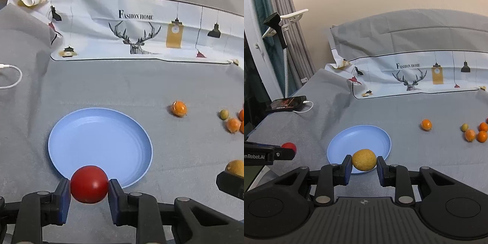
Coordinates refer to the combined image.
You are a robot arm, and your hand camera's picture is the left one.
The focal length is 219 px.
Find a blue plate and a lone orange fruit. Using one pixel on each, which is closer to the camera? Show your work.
Blue plate: at (67, 126), depth ≈ 45.4 cm
Lone orange fruit: at (179, 108), depth ≈ 51.1 cm
Compare the depths: 45.4 < 51.1
Closer: blue plate
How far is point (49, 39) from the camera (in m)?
0.533
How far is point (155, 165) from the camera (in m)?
0.424
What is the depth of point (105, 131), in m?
0.461
